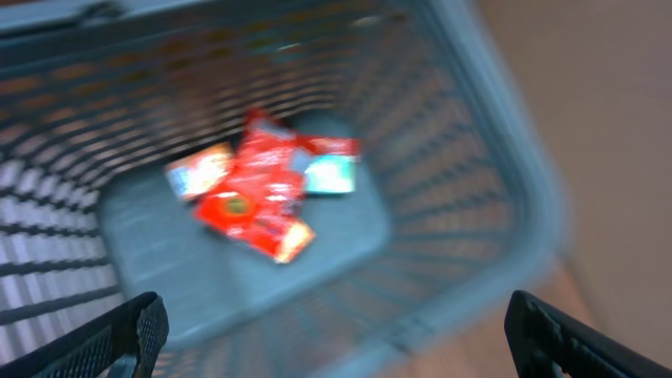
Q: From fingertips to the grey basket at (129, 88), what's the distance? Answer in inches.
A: 11.3 inches
